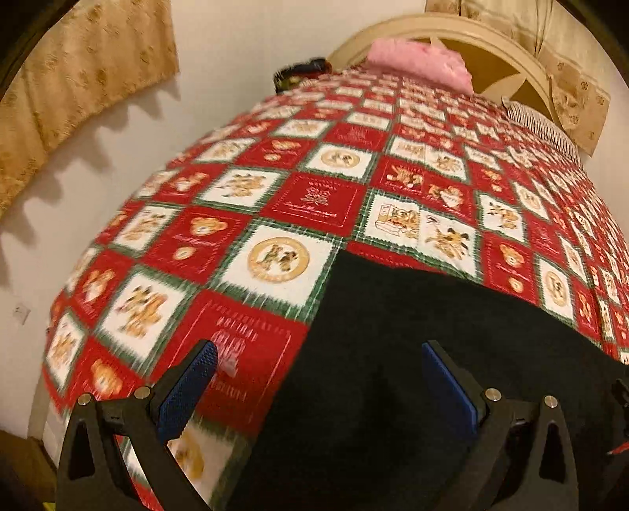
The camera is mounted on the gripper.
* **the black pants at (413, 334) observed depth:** 6.8 inches
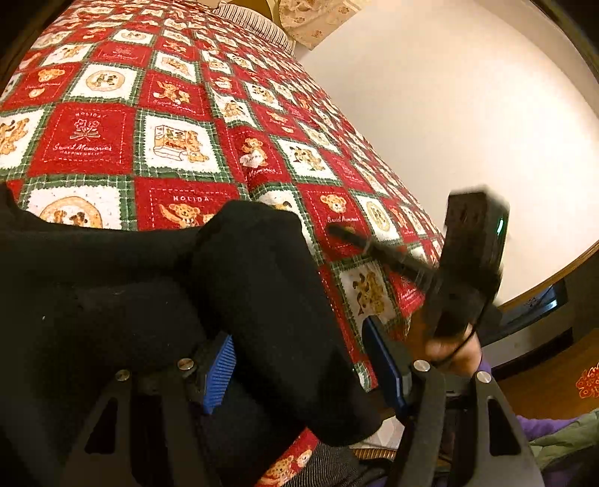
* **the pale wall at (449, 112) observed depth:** 40.7 inches
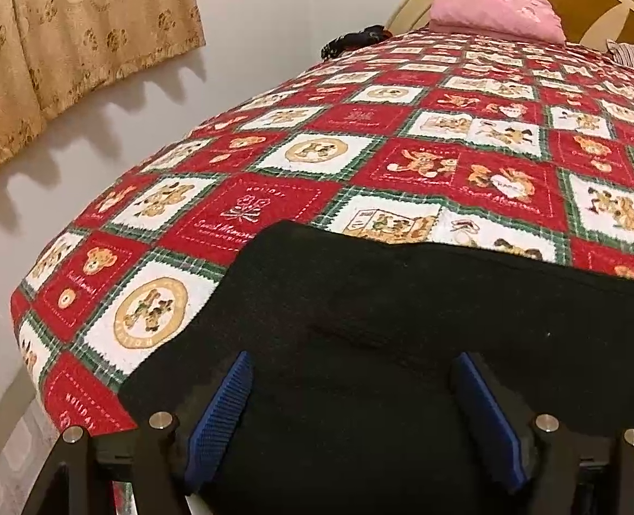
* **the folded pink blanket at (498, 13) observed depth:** 35.0 inches
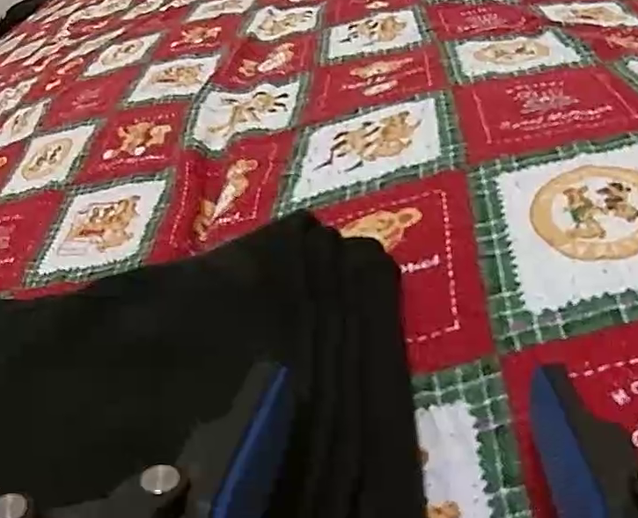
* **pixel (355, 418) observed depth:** 5.6 inches
